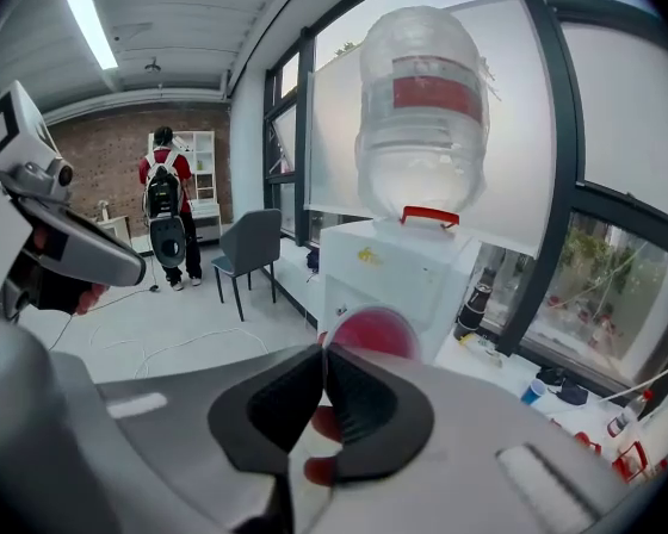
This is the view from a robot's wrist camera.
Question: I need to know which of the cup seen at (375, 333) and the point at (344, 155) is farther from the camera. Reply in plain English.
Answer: My answer is the point at (344, 155).

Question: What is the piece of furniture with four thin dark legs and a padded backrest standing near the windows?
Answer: A grey chair

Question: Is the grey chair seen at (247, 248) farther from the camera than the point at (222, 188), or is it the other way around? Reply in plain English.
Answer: The point at (222, 188) is deeper.

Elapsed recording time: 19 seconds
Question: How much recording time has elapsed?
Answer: The elapsed recording time is 19 seconds.

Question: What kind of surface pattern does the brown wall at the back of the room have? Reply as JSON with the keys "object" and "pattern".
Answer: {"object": "back wall", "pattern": "brick"}

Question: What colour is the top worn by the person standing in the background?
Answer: The person's top is red.

